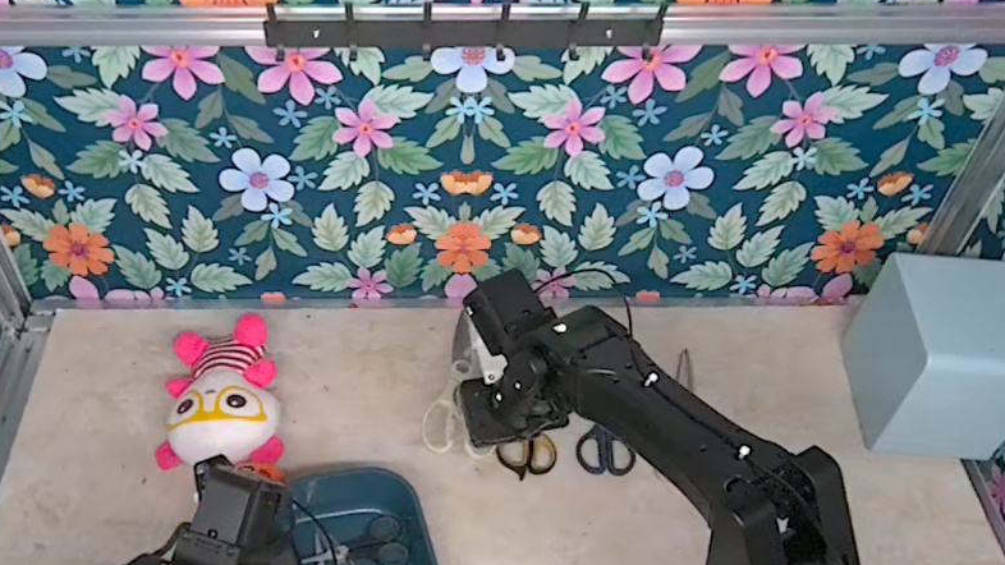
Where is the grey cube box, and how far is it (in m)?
(945, 356), 0.967 m
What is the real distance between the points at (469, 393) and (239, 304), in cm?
45.1
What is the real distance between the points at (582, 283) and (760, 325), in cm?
24.0
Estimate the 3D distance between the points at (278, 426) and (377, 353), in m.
0.186
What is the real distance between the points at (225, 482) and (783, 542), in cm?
40.6
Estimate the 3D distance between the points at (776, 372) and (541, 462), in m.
0.335
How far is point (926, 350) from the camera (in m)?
0.965
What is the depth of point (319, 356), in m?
1.182
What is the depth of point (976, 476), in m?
1.119
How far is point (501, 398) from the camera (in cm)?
88.5
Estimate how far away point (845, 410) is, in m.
1.127
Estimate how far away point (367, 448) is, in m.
1.088
